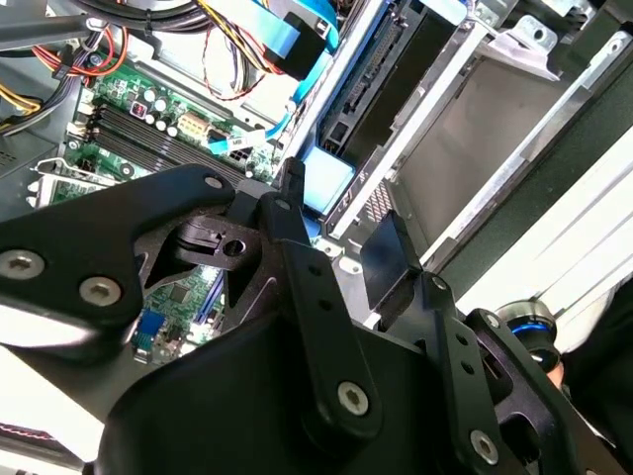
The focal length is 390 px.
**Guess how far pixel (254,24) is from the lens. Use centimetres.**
Close to 10.7 cm.

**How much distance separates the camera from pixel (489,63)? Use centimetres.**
Roughly 25.6 cm from the viewpoint.

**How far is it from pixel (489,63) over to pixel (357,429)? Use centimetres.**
The distance is about 26.6 cm.

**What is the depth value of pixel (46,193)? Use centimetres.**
Approximately 31.1 cm.

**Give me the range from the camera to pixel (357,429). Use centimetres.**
6.0 cm.

